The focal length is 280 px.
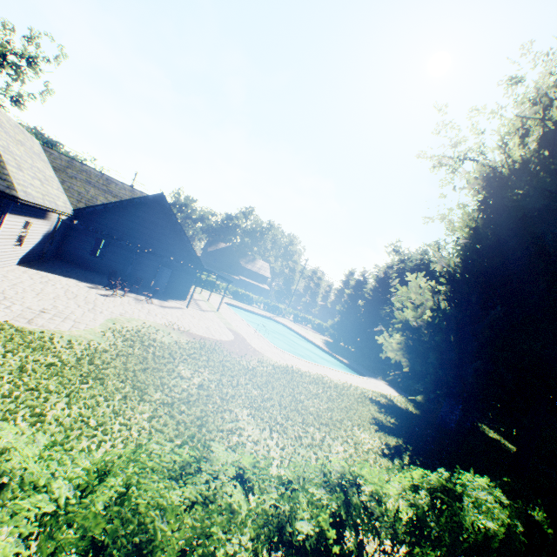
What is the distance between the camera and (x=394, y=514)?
147 inches

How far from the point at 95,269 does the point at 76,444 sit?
20.2 meters

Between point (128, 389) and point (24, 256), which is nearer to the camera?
point (128, 389)

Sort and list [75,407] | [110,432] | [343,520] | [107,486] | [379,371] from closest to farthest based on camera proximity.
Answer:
[107,486] < [343,520] < [110,432] < [75,407] < [379,371]

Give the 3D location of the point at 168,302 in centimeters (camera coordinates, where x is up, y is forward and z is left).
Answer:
(-183, 2127, 841)

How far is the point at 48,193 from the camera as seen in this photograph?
53.6 ft

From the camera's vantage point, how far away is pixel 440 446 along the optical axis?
13.2 m

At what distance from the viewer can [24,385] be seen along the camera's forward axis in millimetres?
5918

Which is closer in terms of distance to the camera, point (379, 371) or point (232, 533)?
point (232, 533)

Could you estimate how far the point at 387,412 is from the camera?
1561 centimetres

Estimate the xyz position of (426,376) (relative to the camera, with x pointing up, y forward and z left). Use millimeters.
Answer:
(-6229, 17719, -9385)

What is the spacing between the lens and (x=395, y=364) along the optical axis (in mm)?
31969

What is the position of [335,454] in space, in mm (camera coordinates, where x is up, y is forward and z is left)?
(-5389, 8516, -1743)

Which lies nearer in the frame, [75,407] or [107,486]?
[107,486]

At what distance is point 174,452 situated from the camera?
3.29 meters

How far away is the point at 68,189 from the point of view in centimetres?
2173

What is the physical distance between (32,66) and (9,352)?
3980 centimetres

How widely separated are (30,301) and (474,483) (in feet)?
47.9

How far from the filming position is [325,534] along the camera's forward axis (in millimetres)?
3254

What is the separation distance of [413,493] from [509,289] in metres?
15.8

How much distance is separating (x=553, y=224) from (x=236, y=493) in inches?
805

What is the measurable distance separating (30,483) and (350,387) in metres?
17.1

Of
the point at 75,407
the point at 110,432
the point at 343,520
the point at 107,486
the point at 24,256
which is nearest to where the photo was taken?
the point at 107,486
